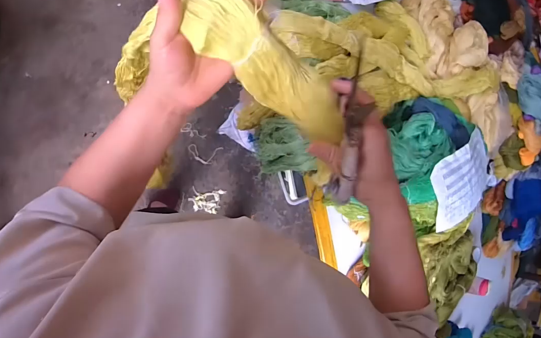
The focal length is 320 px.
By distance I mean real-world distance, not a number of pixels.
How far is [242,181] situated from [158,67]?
1.223m

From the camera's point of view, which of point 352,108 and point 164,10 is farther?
point 352,108

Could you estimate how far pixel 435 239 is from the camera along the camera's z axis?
2.577 ft

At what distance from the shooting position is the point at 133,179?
30.9 cm

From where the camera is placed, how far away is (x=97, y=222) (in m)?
0.277

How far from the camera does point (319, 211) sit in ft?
2.726

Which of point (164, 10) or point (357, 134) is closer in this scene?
point (164, 10)

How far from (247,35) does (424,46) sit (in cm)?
83.5

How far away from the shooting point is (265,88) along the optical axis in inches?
12.20

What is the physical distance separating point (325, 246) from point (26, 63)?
1.417 m

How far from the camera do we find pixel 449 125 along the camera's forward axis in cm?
80.1

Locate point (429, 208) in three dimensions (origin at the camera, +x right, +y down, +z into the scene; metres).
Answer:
(0.424, 0.116, 0.761)

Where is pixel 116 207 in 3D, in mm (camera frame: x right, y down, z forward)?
(-165, 47, 314)

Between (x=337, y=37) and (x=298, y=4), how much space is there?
163 mm

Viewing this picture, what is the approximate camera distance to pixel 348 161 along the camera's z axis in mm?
312

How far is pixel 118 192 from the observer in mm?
303

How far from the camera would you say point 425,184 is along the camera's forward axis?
2.382 feet

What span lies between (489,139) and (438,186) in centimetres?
42.7

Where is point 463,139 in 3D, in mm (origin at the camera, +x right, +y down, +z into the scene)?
(551, -62, 770)

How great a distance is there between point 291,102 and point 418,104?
655 millimetres
